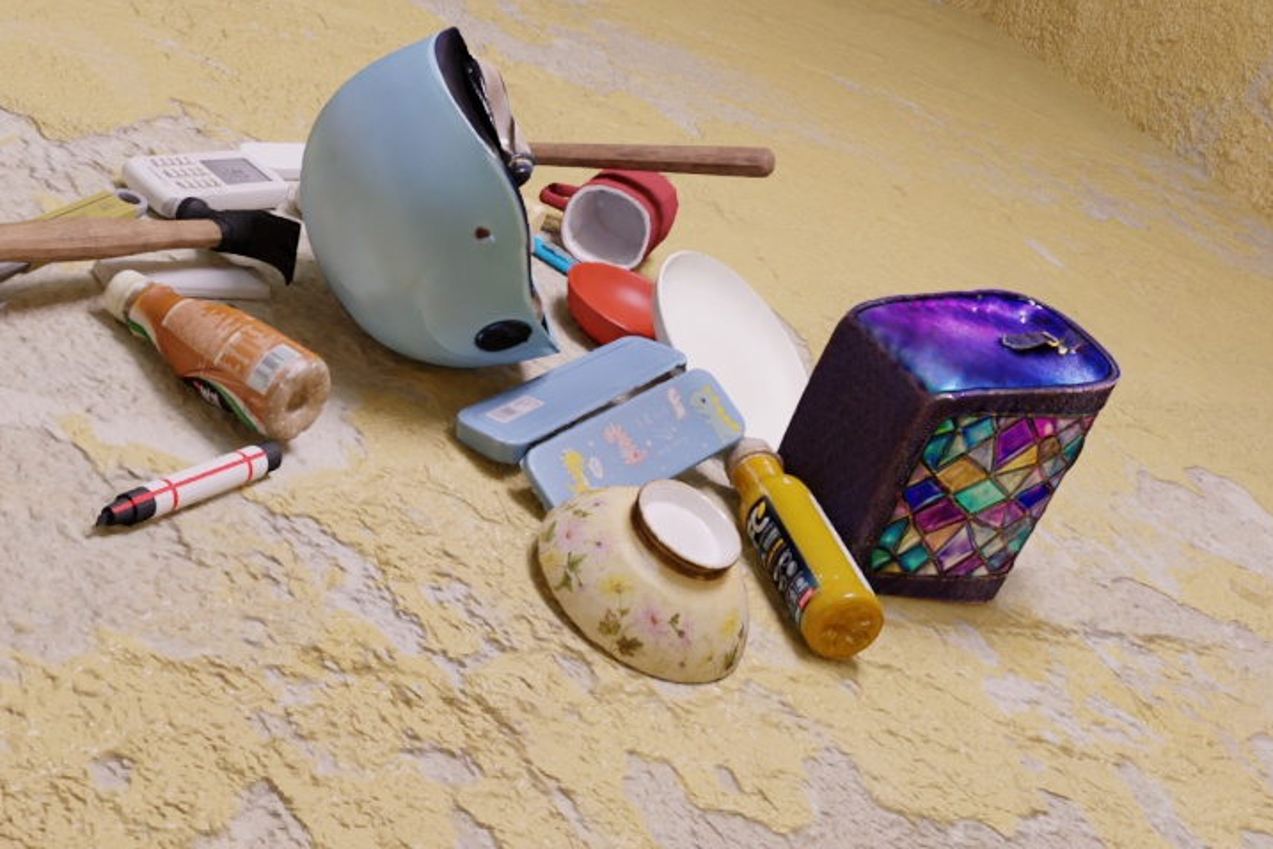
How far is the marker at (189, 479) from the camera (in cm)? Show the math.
Edges: (96, 522), (283, 452)
Actual size across the view ≈ 11.3 cm
Size in the image = √((283 − 96)² + (522 − 452)²) = 200 px
Focal length ≈ 1630 px
Depth = focal length × actual size / size in the image = 1630 × 11.3 / 200 = 92.1 cm
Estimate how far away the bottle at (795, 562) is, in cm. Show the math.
Edges: (735, 446), (860, 652)
Actual size across the view ≈ 16.5 cm
Size in the image = √((860 − 735)² + (652 − 446)²) = 241 px
Depth = focal length × actual size / size in the image = 1630 × 16.5 / 241 = 111.6 cm
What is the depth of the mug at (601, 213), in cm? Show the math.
Edges: (541, 201), (678, 201)
Actual size across the view ≈ 12.6 cm
Size in the image = 678 − 541 = 137 px
Depth = focal length × actual size / size in the image = 1630 × 12.6 / 137 = 149.9 cm
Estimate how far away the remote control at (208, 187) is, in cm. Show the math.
Edges: (134, 192), (292, 181)
Actual size across the view ≈ 12.4 cm
Size in the image = √((292 − 134)² + (192 − 181)²) = 158 px
Depth = focal length × actual size / size in the image = 1630 × 12.4 / 158 = 127.9 cm
